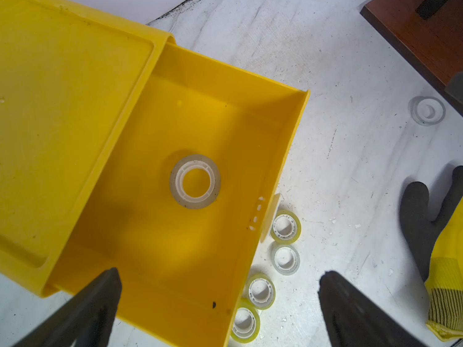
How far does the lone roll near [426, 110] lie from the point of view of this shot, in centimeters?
About 36.1cm.
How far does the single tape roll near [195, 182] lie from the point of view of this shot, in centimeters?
About 19.8cm.
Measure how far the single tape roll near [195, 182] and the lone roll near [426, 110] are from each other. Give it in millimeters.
Best guess: 427mm.
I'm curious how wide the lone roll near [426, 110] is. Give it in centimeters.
About 5.8cm across.
